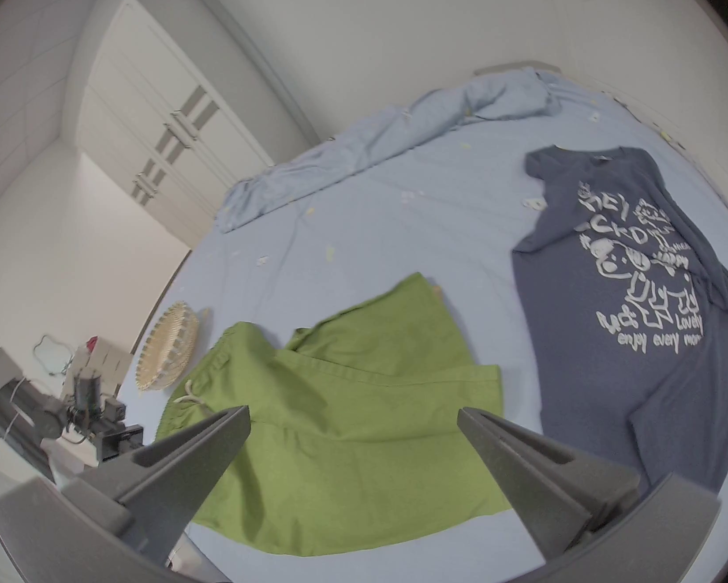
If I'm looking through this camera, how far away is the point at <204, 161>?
about 117.5 centimeters
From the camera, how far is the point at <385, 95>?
about 118.0 centimeters
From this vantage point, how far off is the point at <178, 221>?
about 167.8 centimeters
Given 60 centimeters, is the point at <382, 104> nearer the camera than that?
no
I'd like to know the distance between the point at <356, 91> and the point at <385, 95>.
about 18.9 centimeters
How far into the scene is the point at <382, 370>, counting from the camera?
about 24.6 centimeters
